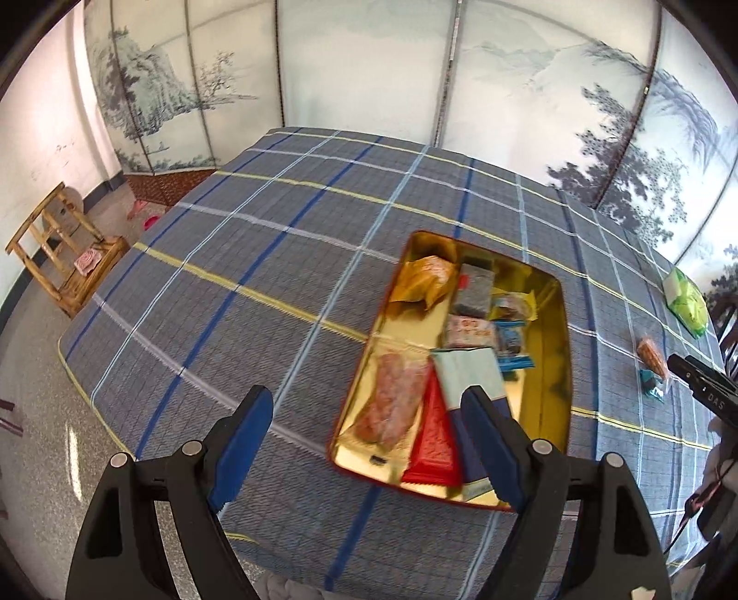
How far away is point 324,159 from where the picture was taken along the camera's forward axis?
0.474 metres

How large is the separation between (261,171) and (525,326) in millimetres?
487

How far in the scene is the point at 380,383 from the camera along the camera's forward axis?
0.214m

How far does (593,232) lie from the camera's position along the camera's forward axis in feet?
1.357

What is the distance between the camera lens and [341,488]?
187 mm

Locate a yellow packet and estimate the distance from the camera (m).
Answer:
[425, 277], 0.262 m

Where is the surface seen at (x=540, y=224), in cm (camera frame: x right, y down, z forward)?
(29.4, -15.1, 40.0)

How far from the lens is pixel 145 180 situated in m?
1.197

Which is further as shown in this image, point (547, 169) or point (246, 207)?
point (547, 169)

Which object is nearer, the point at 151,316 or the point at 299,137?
the point at 151,316

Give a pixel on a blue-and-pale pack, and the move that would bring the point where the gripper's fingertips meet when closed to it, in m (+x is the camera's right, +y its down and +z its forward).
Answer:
(471,374), offset (0.084, 0.014, 0.083)

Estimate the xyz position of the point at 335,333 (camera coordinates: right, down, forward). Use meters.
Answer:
(-0.030, 0.019, 0.266)

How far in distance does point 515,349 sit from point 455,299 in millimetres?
76

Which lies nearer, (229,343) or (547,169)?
(229,343)

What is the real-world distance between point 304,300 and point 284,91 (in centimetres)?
79.4

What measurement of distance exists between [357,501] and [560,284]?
11.16 inches

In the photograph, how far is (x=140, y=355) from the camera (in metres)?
0.234

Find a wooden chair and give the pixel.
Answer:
(60,259)

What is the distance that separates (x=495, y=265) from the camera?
0.284 meters

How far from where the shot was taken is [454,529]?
0.552ft

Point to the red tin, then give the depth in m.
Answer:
(565, 333), 0.220 m

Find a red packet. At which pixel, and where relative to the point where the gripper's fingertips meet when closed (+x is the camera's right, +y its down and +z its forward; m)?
(436, 443), offset (0.053, 0.065, 0.066)
